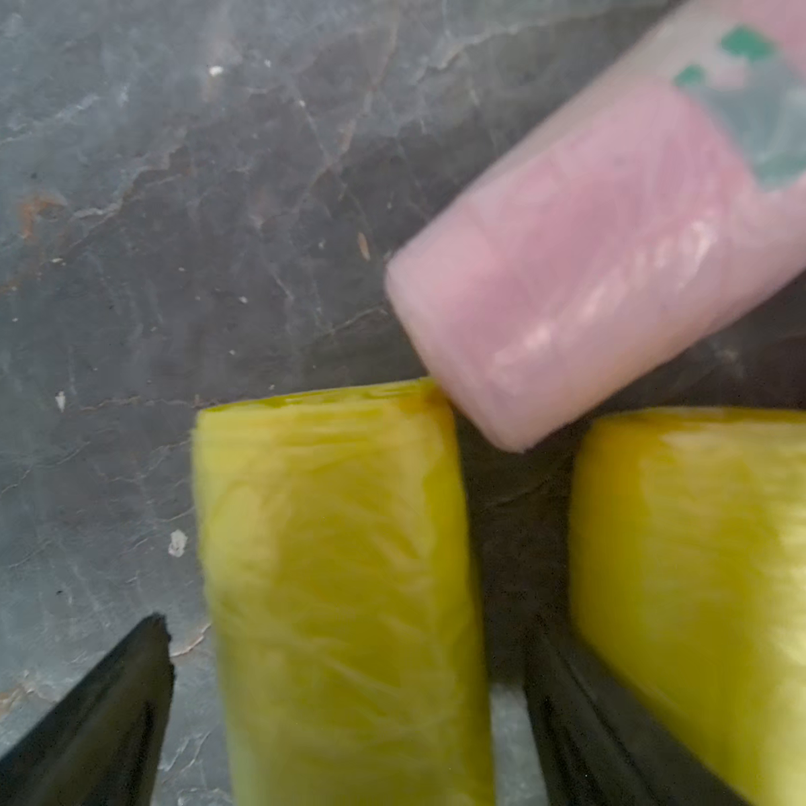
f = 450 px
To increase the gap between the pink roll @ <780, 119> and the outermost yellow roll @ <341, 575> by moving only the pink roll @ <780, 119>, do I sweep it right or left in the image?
right
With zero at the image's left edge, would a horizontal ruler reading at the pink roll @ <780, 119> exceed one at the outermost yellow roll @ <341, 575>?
yes
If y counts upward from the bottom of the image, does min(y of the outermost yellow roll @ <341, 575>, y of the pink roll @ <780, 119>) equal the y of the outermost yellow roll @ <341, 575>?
yes
